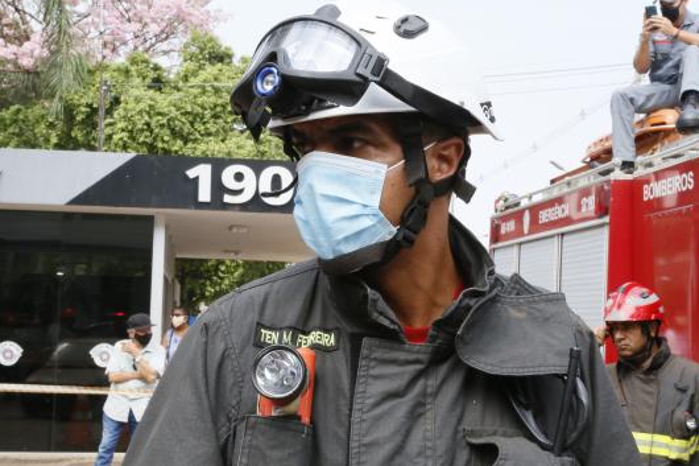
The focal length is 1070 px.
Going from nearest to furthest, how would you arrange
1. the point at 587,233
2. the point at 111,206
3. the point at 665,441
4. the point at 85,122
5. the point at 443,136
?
the point at 443,136 → the point at 665,441 → the point at 587,233 → the point at 111,206 → the point at 85,122

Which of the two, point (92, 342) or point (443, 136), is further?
point (92, 342)

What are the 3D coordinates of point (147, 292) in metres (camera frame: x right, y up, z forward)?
(-2.61, -0.77, 13.92)

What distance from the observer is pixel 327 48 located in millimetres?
2043

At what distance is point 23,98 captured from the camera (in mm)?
28813

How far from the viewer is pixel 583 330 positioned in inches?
82.5

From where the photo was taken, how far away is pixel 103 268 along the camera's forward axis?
1390cm

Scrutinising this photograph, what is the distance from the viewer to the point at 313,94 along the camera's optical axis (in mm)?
2025

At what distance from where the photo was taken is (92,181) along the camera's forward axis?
1333 centimetres

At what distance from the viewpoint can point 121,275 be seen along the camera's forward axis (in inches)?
548

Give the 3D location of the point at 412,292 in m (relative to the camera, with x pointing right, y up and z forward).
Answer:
(0.13, -0.12, 2.15)

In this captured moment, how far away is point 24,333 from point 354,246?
12.4m

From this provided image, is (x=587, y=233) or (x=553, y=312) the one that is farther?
(x=587, y=233)

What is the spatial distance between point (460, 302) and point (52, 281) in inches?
494

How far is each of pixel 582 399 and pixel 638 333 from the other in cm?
325

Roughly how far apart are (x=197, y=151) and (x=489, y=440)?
24804mm

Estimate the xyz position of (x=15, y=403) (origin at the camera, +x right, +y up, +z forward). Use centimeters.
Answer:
(-421, -215, 1367)

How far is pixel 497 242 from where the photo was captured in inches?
386

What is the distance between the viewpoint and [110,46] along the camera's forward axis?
3121cm

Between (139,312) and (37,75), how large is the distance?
50.6ft

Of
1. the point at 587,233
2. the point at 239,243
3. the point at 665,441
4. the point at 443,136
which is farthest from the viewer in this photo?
the point at 239,243

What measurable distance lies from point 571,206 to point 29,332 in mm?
8374

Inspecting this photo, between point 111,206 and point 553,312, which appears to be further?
point 111,206
